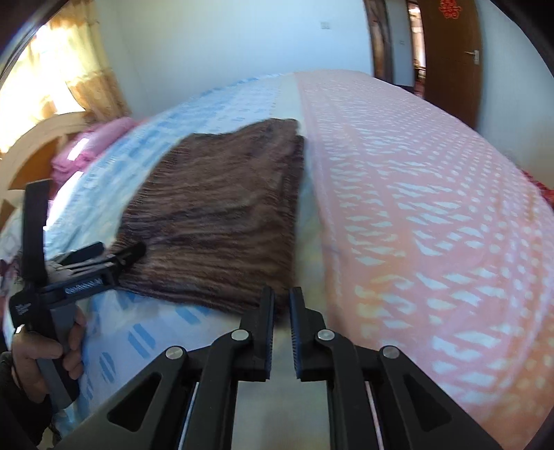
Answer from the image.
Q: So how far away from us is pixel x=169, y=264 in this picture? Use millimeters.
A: 154 millimeters
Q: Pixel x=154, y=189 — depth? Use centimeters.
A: 21.3 centimeters
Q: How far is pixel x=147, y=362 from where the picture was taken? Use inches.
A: 4.5 inches
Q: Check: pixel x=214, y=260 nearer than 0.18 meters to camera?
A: Yes
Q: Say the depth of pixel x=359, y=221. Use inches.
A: 6.3 inches
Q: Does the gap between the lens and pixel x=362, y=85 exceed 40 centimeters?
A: Yes
